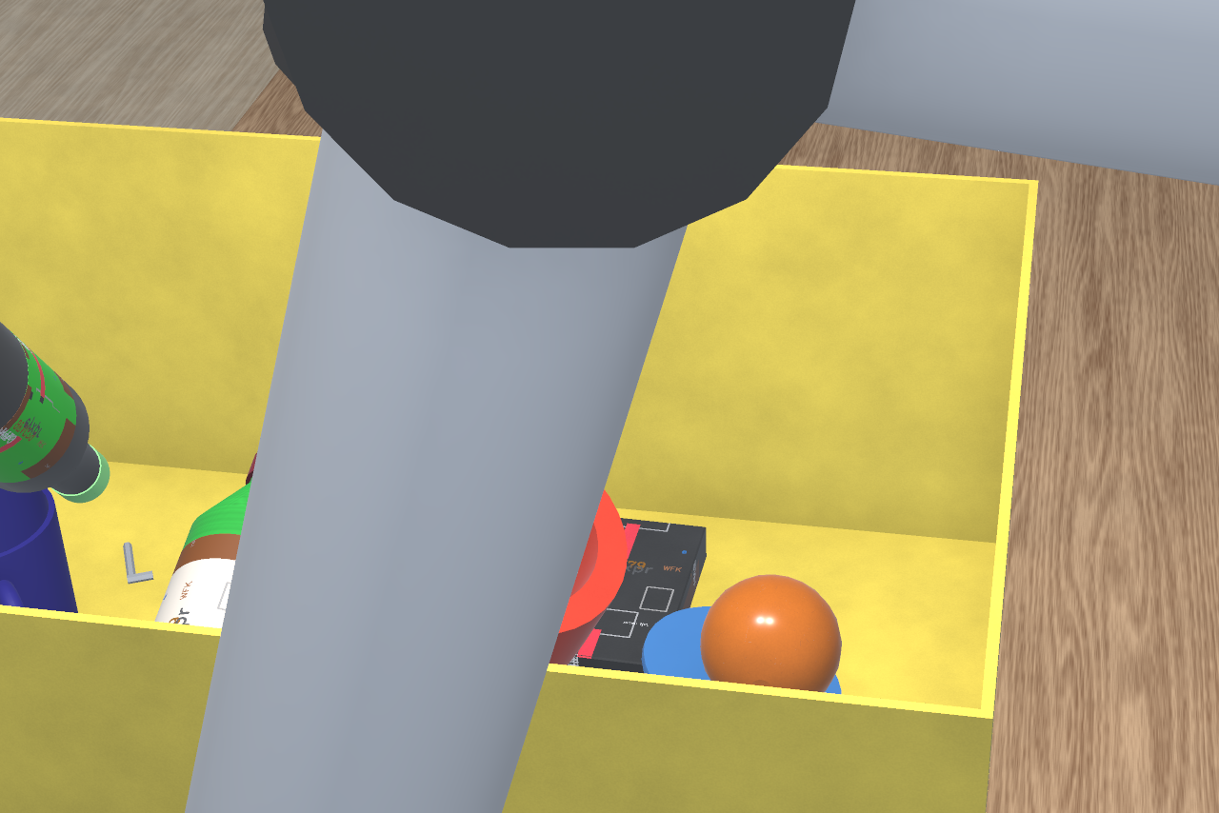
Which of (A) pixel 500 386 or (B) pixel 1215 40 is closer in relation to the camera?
(B) pixel 1215 40

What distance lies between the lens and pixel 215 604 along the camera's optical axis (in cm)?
87.6

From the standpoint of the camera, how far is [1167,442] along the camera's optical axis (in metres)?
1.248

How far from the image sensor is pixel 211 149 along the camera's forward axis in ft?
3.706

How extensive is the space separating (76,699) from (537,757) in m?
0.177

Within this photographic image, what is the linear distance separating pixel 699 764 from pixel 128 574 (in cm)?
49.8

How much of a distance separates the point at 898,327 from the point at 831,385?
5.1cm

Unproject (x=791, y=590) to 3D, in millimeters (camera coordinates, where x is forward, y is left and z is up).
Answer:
(1003, -85, -86)

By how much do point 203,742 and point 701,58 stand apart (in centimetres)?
26.1

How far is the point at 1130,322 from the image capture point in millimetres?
1362

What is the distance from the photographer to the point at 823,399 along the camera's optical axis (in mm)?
1136

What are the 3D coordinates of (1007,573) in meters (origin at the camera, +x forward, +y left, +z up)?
(1.149, -0.212, -0.089)

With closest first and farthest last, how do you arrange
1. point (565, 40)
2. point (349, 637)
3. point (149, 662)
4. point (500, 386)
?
point (565, 40) < point (500, 386) < point (349, 637) < point (149, 662)

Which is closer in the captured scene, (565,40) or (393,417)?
(565,40)

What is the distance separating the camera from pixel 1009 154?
5.138ft

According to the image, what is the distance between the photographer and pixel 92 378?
48.37 inches

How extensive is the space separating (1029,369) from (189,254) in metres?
0.512

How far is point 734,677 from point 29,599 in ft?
1.131

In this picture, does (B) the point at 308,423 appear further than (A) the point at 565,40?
Yes

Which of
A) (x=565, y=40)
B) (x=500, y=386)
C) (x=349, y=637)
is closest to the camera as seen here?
(x=565, y=40)

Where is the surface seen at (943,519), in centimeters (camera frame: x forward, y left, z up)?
(116.2, -18.0, -6.1)

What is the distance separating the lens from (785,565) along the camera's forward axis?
115.4 cm

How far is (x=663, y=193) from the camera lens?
0.416 m
